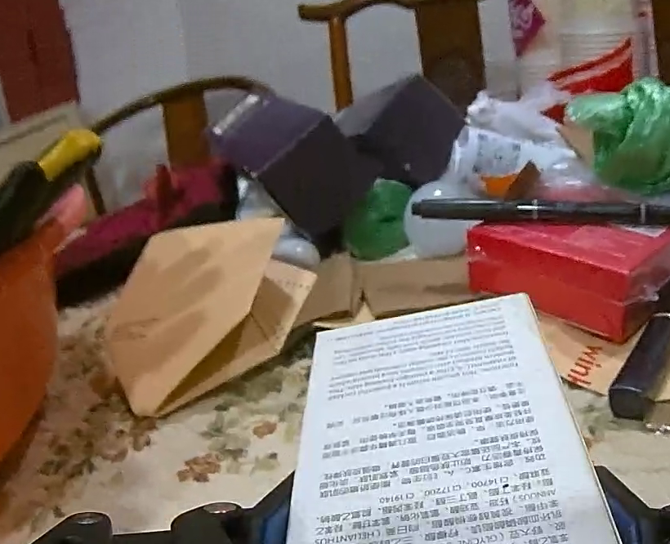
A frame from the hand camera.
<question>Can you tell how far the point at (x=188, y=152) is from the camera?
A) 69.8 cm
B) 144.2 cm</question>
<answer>B</answer>
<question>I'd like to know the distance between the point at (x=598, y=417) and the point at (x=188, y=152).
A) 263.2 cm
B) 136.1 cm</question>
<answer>B</answer>
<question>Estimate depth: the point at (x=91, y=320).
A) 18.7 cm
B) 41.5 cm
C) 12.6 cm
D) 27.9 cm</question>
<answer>B</answer>
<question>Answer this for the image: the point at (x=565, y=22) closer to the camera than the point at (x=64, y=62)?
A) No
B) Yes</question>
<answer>B</answer>
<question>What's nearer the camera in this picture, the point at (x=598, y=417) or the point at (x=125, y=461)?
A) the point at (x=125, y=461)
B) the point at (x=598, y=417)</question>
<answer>B</answer>
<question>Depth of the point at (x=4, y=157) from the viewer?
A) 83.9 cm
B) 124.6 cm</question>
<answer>B</answer>
